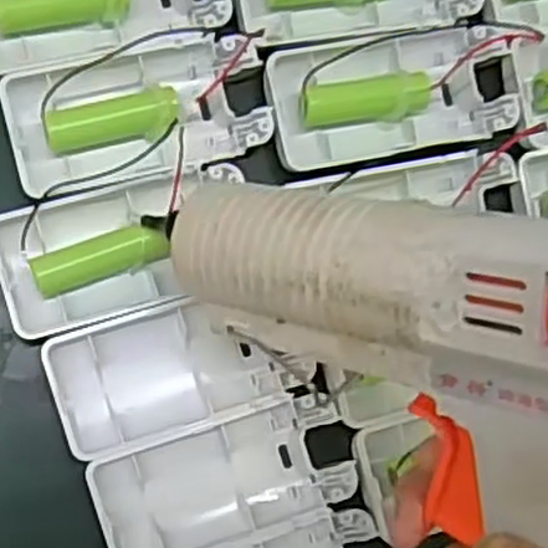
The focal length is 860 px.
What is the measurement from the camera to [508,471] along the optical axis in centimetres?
24.3

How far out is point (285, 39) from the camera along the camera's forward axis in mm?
336

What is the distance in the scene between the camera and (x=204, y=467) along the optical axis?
0.317m

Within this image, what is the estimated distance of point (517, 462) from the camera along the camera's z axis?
0.240 m

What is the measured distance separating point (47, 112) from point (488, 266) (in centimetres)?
16.9

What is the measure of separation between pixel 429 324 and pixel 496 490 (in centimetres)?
5.5

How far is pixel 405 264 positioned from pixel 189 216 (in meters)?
0.077

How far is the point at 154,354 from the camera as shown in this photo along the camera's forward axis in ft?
1.041

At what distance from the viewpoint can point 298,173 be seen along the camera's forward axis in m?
0.333

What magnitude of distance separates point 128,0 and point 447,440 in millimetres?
195

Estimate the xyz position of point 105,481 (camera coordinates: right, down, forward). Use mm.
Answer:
(-62, 76, 307)

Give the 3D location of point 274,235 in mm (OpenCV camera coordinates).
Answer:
(-1, -10, 257)

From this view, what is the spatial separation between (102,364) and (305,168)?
0.343 feet

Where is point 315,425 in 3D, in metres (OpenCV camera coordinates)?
(0.015, 0.057, 0.322)

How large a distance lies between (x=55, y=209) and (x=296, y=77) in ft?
0.338

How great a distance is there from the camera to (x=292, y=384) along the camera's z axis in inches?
12.59

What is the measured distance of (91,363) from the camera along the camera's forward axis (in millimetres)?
310

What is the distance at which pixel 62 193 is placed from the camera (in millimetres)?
305
